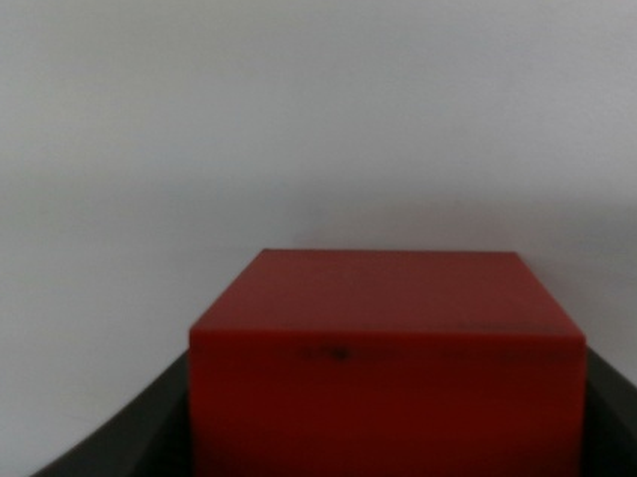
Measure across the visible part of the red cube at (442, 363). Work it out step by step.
Actual span ≈ 5.5 cm
Edges: (188, 363), (585, 363)
Span in the image = 585 - 188 = 397 px
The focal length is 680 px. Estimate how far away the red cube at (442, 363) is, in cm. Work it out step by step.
Distance from the camera = focal length · actual span / span in the image = 680 · 5.5 / 397 = 9.4 cm
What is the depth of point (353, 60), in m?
0.133
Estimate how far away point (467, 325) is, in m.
0.095
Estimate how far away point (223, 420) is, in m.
0.095
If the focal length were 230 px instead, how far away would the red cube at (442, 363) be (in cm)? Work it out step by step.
Distance from the camera = focal length · actual span / span in the image = 230 · 5.5 / 397 = 3.2 cm
